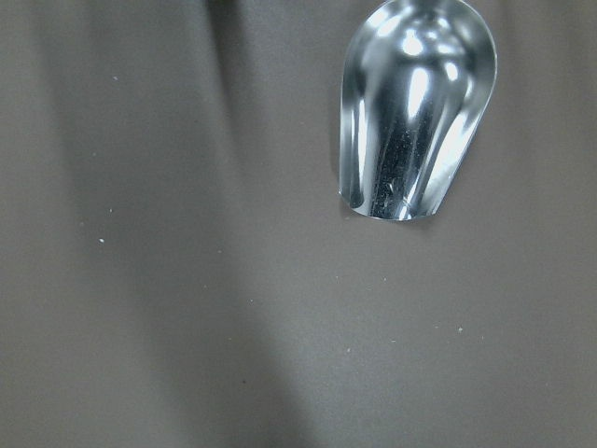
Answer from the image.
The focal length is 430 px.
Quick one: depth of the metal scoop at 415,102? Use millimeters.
285
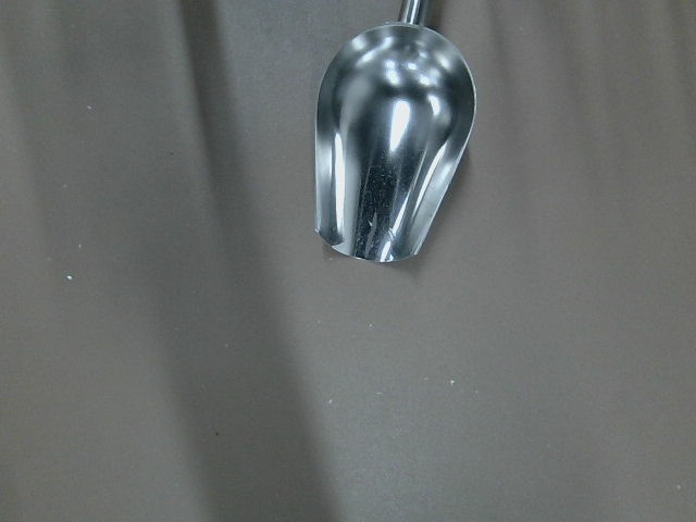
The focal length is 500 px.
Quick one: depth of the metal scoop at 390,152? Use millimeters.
317
